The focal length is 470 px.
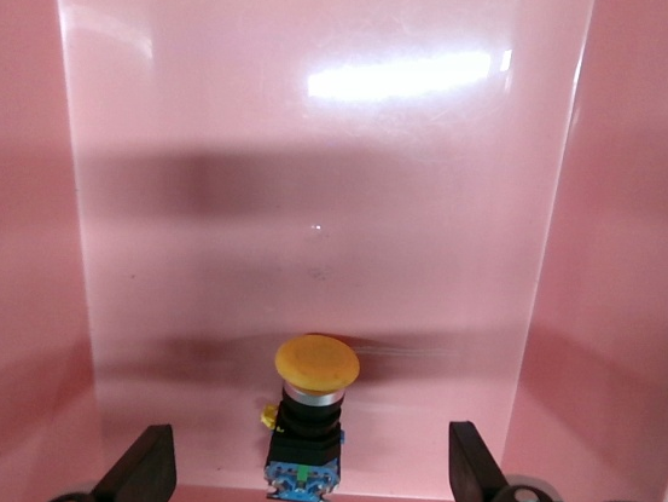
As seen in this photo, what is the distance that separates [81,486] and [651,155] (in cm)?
29.0

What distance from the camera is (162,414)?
0.823ft

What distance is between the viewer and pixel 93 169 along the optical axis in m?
0.214

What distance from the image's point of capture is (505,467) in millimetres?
241

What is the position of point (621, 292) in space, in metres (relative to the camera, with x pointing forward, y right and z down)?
(0.161, 0.101, 0.014)

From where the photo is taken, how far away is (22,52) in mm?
184

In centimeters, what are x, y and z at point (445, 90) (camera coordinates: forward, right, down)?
(20.0, 4.8, -6.9)

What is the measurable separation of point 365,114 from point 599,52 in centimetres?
9.4

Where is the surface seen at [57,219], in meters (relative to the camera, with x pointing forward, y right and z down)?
(0.211, -0.124, -0.014)

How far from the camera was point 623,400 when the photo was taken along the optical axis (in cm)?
15.7

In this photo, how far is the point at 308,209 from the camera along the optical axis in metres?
0.217

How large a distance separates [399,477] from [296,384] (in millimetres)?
99

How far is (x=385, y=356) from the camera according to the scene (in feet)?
0.777

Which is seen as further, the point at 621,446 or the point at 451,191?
the point at 451,191

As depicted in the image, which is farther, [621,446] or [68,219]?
[68,219]

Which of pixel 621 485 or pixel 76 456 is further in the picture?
pixel 76 456

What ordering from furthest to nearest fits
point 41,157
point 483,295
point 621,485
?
point 483,295
point 41,157
point 621,485

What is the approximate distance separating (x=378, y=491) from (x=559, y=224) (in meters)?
0.177

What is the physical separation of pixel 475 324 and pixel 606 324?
0.229ft

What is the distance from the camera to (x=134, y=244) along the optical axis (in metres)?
0.224

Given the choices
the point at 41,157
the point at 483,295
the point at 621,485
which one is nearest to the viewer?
the point at 621,485

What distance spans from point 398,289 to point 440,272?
0.86 inches

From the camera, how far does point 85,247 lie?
0.738 feet
